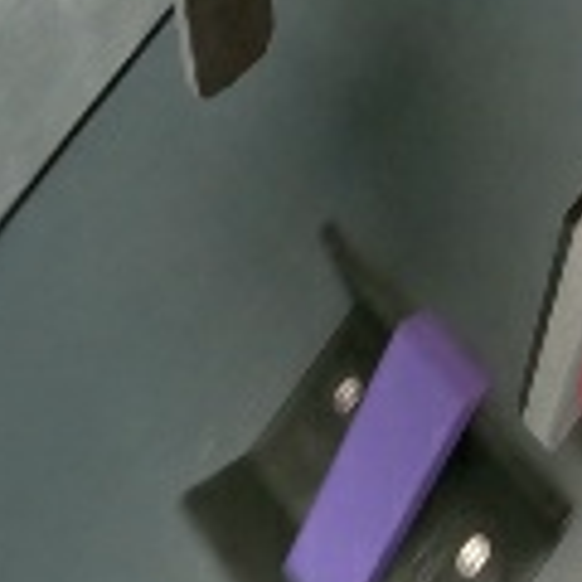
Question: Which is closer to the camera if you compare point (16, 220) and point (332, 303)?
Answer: Point (332, 303) sits closer.

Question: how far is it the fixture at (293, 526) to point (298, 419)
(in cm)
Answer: I get 3.7 centimeters.

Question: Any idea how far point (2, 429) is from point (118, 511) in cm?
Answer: Approximately 7.6 centimeters.

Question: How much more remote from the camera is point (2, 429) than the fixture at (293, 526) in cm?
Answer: I'd say 6.6 centimeters.

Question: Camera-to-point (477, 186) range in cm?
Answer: Roughly 35.4 centimeters from the viewpoint.

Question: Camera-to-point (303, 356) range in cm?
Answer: About 36.0 centimeters.

